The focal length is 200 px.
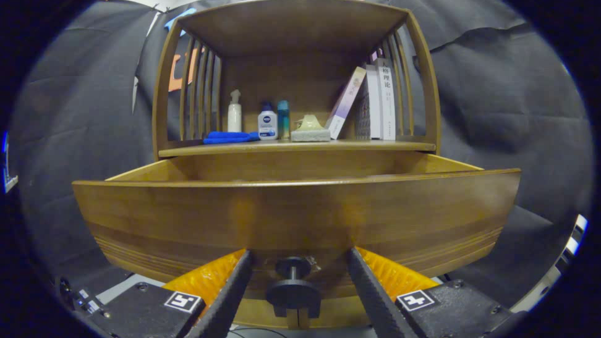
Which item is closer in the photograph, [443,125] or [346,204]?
[346,204]

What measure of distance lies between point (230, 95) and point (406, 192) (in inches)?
26.66

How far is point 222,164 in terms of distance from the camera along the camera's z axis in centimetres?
39.2

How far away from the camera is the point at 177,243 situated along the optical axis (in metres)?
0.138

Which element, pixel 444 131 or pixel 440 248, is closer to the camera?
pixel 440 248

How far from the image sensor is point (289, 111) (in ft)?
2.052

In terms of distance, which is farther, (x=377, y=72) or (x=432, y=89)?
(x=377, y=72)

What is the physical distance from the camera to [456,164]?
0.754ft

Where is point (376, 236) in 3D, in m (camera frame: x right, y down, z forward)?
(0.058, 0.060, 0.137)

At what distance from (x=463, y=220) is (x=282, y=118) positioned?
582mm

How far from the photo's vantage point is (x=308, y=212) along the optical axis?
13.0 centimetres

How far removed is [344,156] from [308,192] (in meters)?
0.283

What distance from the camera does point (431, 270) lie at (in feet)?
0.505

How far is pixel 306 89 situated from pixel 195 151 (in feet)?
1.521

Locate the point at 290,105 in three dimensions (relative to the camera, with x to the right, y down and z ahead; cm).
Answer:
(-3.3, -24.4, 64.1)

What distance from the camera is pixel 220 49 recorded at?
0.503 meters

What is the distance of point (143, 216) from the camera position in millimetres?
131

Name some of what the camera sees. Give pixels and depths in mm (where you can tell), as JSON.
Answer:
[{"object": "blue cloth", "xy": [230, 138], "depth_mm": 516}, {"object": "small white bottle", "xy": [268, 122], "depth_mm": 610}, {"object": "white pump bottle", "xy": [235, 112], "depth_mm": 597}, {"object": "block", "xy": [310, 130], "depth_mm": 348}, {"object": "drawer", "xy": [297, 219], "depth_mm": 131}, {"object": "dark round knob", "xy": [293, 290]}]
